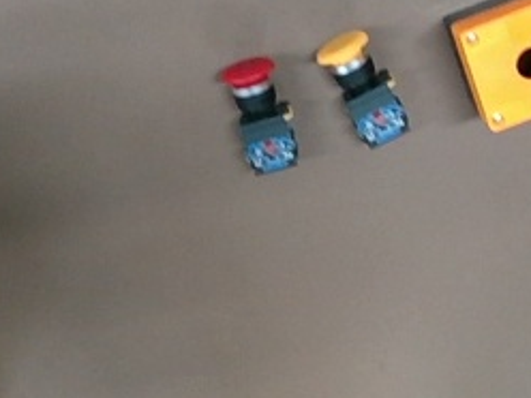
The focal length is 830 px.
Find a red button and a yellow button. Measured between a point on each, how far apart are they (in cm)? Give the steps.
Red button: at (245, 73), depth ≈ 56.7 cm
Yellow button: at (343, 50), depth ≈ 55.5 cm
Gap in the image plane ≈ 6.8 cm
Depth gap = 56.7 − 55.5 = 1.2 cm
Straight-line distance = √(gap in the image plane² + depth gap²) = √(6.8² + 1.2²) = 6.9 cm
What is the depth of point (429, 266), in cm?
64.4
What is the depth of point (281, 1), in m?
0.572
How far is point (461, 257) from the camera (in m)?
0.642
